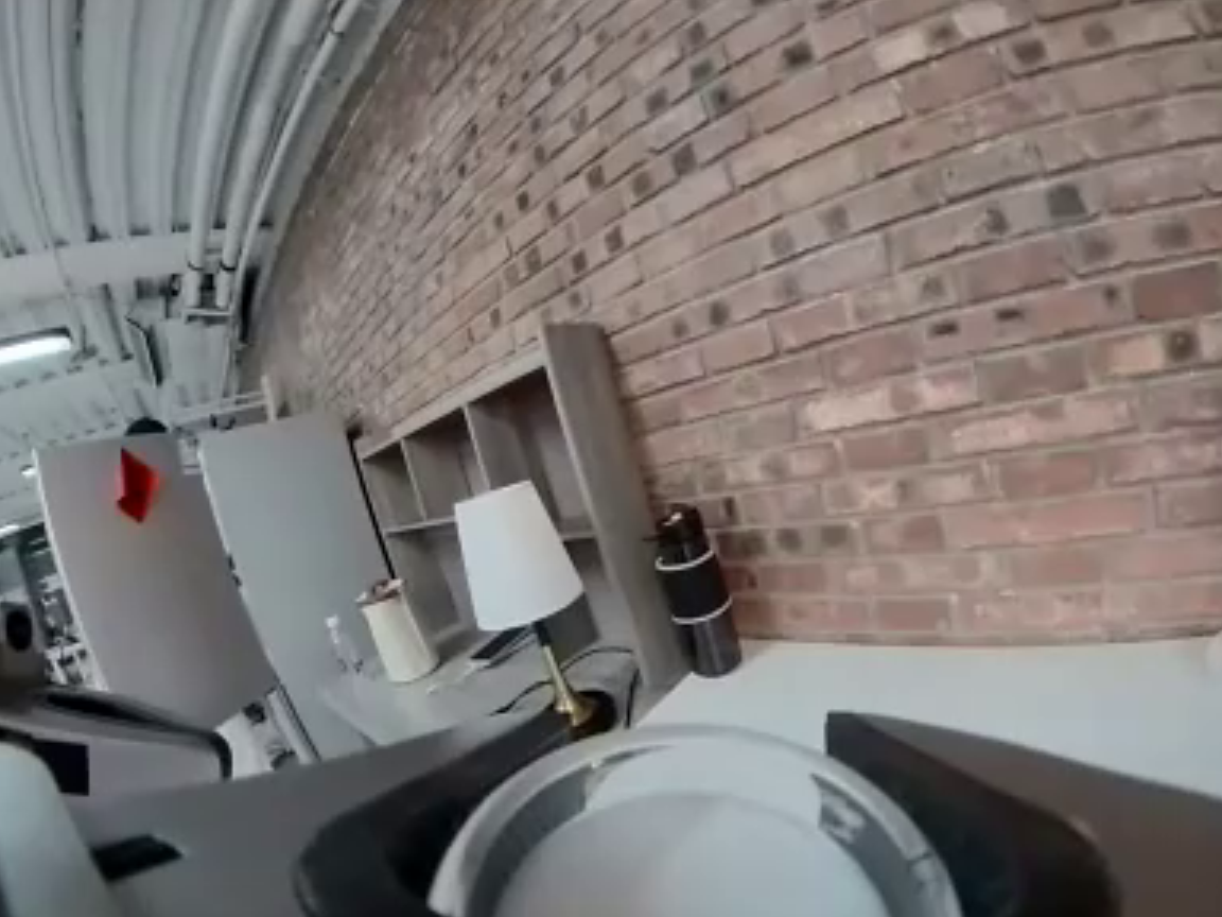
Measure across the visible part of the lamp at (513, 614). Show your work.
Physical size: about 12.5 cm
Edge pixels: (479, 622), (570, 603)
Size in pixels = sqrt((570 - 479)^2 + (622 - 603)^2) = 93 px
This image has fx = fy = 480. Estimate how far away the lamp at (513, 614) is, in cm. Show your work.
Distance = focal length * physical size / size in pixels = 480 * 12.5 / 93 = 64.5 cm
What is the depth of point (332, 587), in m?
1.411
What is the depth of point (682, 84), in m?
0.589
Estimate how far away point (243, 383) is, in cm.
317.5
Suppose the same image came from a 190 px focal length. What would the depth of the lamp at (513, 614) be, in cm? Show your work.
Distance = focal length * physical size / size in pixels = 190 * 12.5 / 93 = 25.5 cm
